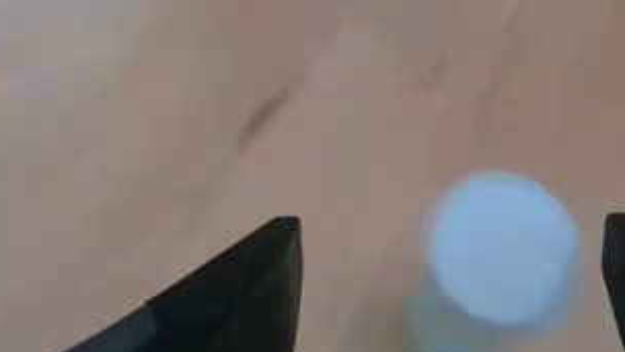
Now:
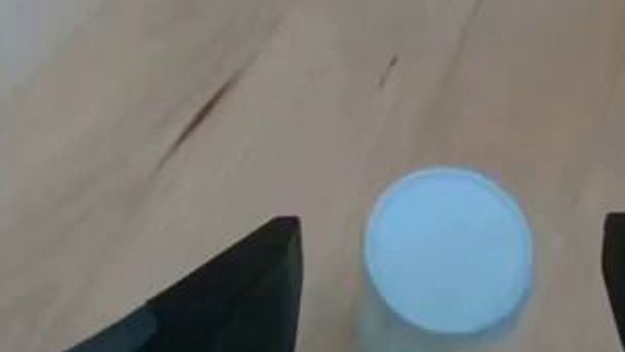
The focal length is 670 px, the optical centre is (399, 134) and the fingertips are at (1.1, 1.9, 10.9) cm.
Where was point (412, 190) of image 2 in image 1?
[468, 192]
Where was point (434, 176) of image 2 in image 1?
[487, 179]
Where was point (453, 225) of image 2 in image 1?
[506, 226]
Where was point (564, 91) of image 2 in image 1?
[603, 98]
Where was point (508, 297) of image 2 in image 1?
[552, 291]
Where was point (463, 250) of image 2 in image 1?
[515, 249]
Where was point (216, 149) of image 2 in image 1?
[275, 151]
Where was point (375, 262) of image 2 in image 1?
[437, 259]
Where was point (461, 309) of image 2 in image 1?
[510, 301]
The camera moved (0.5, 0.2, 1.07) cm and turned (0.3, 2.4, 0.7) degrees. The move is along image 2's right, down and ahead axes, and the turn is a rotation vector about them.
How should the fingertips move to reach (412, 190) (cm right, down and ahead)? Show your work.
Match in image 1: (468, 192)
Lens distortion: small
With the camera's turn undone = (468, 192) rotated by (-0.3, -2.4, -0.7) degrees = (440, 195)
Disparity in x = 440 - 412 = 28 px
Pixels from centre = 440 - 399 = 41 px
Depth = (focal length * move right - pixels from centre * move ahead) / disparity = (670 * 0.5 - 41 * 1.07) / 28 = (335 - 43.87) / 28 = 291.13 / 28 = 10.4 cm
Right of the camera = (x - centre x) * depth / focal length = (412 - 399) * 10.4 / 670 = 0.2 cm
Down from the camera = (y - centre y) * depth / focal length = (190 - 134) * 10.4 / 670 = 0.9 cm
From the fingertips = (right, down, depth) - fingertips = (0.2, 0.9, 10.4) - (1.1, 1.9, 10.9) = (-0.9, -1.0, -0.5) cm
Would closing now pinch that exact spot? maybe
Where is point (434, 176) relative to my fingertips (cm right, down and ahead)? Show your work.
Match in image 1: (487, 179)
Lens distortion: small
With the camera's turn undone = (487, 179) rotated by (-0.3, -2.4, -0.7) degrees = (459, 181)
Disparity in x = 459 - 434 = 25 px
Pixels from centre = 459 - 399 = 60 px
Depth = (focal length * move right - pixels from centre * move ahead) / disparity = (670 * 0.5 - 60 * 1.07) / 25 = (335 - 64.2) / 25 = 270.8 / 25 = 10.8 cm
Right of the camera = (x - centre x) * depth / focal length = (434 - 399) * 10.8 / 670 = 0.6 cm
Down from the camera = (y - centre y) * depth / focal length = (176 - 134) * 10.8 / 670 = 0.7 cm
From the fingertips = (right, down, depth) - fingertips = (0.6, 0.7, 10.8) - (1.1, 1.9, 10.9) = (-0.5, -1.2, -0.1) cm
Would closing now pinch that exact spot? maybe
